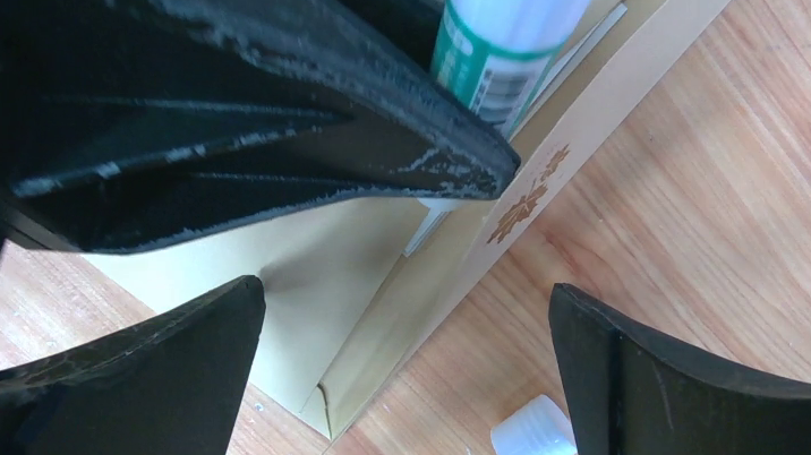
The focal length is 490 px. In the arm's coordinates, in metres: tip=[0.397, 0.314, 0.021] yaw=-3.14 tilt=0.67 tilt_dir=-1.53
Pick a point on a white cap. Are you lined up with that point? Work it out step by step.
White cap: pixel (534, 440)
Where the gripper would land if lowered straight down: (404, 290)
Error right in the image ≈ 0.039 m
Error up in the image ≈ -0.044 m
Image right, in the arm's axes = (cos(yaw), sin(yaw)) = (cos(-3.14), sin(-3.14)) = (-1.000, -0.002)
Image up, in the arm's axes = (-sin(yaw), cos(yaw)) = (0.002, -1.000)
Move = error right × image right + error up × image up = 0.039 × (-1.000, -0.002) + (-0.044) × (0.002, -1.000) = (-0.039, 0.044) m
Goal = tip + move = (0.397, 0.314) + (-0.039, 0.044) = (0.358, 0.358) m
Length of the move = √((-0.039)² + 0.044²) = 0.059 m
Lined up (within 0.02 m)? 0.059 ≥ 0.02, so no
